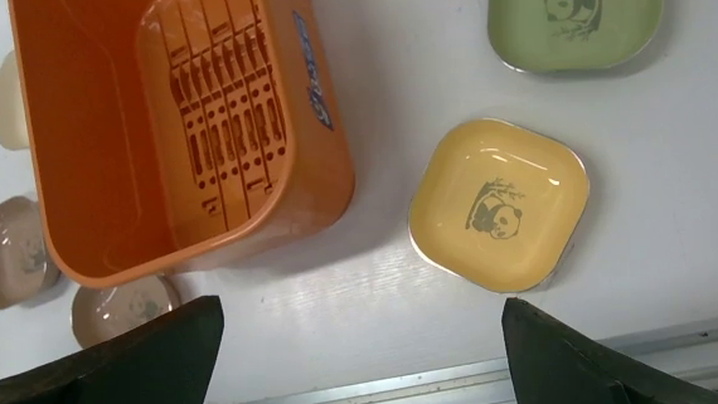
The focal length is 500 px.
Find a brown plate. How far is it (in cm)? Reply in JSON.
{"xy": [17, 268], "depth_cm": 70.6}
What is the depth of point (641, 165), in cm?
43.4
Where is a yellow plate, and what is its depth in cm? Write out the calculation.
Pixel: (503, 193)
Edge pixels: (464, 277), (532, 133)
Span in pixels = sqrt((532 - 464)**2 + (277 - 133)**2) = 159 px
Actual span ~ 14.9 cm
Distance = focal length * actual span / span in pixels = 500 * 14.9 / 159 = 46.9 cm
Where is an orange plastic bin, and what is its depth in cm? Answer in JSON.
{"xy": [189, 151], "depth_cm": 58.7}
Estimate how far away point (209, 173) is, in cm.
57.5
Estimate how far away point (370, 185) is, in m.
0.52
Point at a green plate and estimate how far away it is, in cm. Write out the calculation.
Pixel: (571, 6)
Edge pixels: (489, 9), (661, 9)
Span in pixels = 661 - 489 = 172 px
Actual span ~ 14.8 cm
Distance = focal length * actual span / span in pixels = 500 * 14.8 / 172 = 43.0 cm
